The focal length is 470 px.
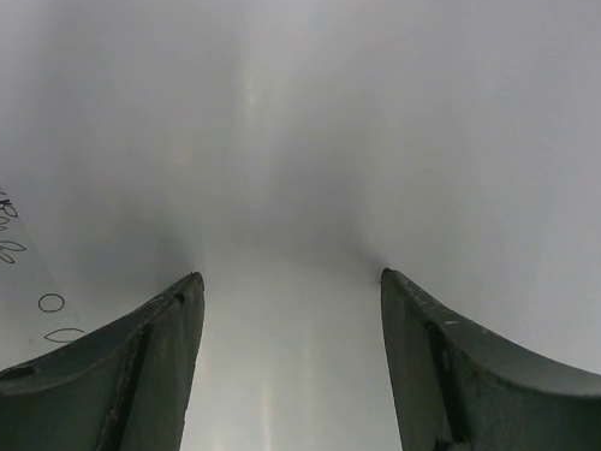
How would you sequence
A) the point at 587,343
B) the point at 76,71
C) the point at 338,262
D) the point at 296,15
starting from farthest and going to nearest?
the point at 587,343
the point at 338,262
the point at 296,15
the point at 76,71

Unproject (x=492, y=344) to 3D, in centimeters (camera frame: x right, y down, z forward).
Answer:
(3.7, 2.3, 9.1)

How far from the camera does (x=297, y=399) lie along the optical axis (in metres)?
0.185

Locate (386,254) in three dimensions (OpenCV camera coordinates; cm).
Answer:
(3.1, 1.0, 16.9)

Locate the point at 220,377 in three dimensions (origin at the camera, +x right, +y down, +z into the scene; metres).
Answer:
(-0.028, 0.053, 0.166)

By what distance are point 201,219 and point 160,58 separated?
49 millimetres

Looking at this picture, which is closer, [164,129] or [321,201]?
[164,129]

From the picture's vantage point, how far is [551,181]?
17.0cm

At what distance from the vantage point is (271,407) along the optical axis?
7.14 inches

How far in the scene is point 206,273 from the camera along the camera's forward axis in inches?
6.03

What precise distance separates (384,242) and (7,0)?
12.8 cm

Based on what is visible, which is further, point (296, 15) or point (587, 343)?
point (587, 343)

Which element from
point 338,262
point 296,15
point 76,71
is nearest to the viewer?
point 76,71

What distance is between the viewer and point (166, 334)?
0.109 m

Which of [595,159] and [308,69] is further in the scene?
[595,159]

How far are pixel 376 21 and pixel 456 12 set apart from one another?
0.087ft

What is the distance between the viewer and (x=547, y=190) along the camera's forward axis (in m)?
0.171

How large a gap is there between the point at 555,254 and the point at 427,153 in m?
0.067

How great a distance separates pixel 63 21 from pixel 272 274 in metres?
0.098

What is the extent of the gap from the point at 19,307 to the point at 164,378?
50mm

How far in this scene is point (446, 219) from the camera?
16.7 centimetres

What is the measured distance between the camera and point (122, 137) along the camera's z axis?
12.9cm

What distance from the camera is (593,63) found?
16.4 cm
